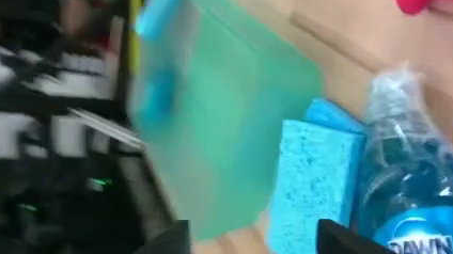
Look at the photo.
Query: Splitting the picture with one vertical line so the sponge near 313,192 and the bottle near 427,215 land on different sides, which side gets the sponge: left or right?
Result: Left
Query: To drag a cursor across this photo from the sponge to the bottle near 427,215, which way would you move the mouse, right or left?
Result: Right
